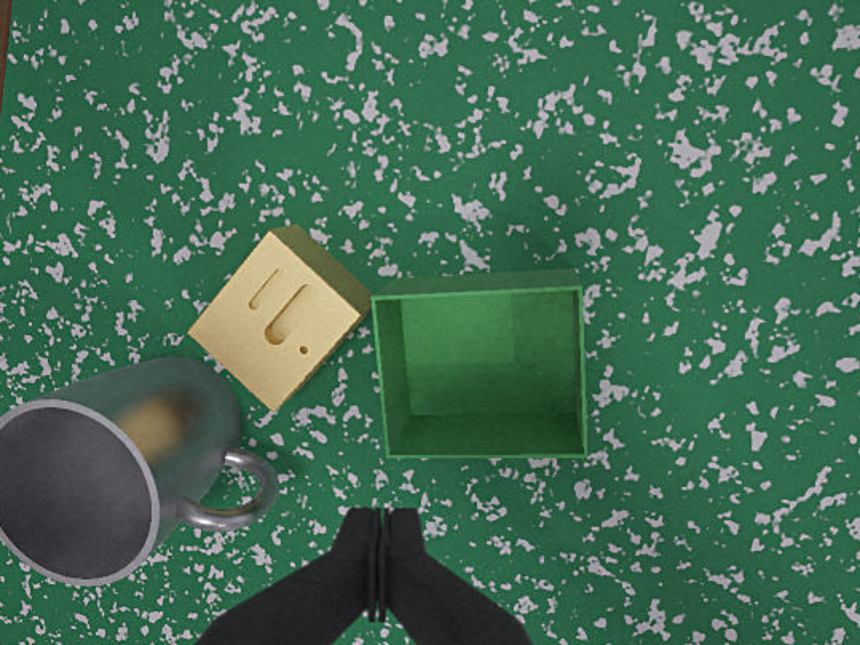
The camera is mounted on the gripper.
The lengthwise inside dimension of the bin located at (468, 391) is 3.5 inches.
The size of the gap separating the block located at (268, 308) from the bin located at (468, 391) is 0.4 inches.
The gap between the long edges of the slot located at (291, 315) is 0.4 inches.
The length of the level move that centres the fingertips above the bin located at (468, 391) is 0.5 inches.
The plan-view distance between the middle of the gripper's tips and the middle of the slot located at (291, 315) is 3.3 inches.
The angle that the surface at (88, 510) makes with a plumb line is 4 deg.
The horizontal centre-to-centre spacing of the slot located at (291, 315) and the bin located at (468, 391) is 3.7 inches.
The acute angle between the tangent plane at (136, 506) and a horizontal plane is 85 deg.
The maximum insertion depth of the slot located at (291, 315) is 0.4 inches.
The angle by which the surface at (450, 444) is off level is 90 deg.
